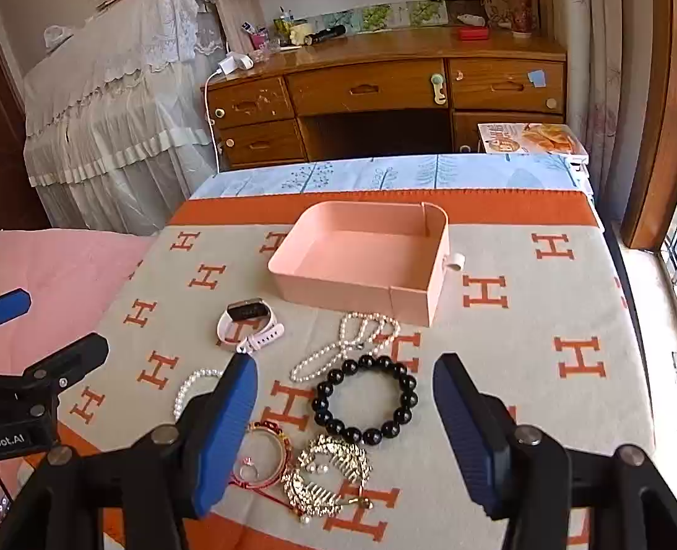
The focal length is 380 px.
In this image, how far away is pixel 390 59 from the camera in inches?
36.32

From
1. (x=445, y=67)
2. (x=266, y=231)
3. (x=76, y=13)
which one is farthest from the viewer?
(x=76, y=13)

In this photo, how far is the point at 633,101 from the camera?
2.099 ft

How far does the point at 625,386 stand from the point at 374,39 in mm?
1288

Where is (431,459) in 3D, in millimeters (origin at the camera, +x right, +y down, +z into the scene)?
(71, 144, 263)

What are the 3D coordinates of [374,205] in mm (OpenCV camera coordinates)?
(42, -81, 436)

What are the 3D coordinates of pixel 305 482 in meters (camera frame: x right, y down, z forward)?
(-0.027, 0.167, 0.271)

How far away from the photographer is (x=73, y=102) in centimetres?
136.7

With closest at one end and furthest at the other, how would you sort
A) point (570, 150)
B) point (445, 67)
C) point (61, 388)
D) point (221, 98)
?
1. point (61, 388)
2. point (570, 150)
3. point (445, 67)
4. point (221, 98)

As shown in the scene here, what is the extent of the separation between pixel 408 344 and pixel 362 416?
0.268 ft

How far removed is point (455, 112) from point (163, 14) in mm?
1134

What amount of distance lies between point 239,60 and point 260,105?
21.5 centimetres

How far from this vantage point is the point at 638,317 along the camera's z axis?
0.64 m

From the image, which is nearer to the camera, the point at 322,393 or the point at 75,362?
the point at 75,362

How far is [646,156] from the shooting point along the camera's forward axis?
622 mm

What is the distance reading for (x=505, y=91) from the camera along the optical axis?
34.41 inches

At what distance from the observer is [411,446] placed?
275 mm

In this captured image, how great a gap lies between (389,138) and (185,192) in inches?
32.79

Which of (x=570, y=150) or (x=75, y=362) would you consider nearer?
(x=75, y=362)

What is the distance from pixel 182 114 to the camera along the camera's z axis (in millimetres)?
1245

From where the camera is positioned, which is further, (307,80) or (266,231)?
(307,80)

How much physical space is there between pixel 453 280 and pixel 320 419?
20.0cm

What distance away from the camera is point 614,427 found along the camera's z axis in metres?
0.23
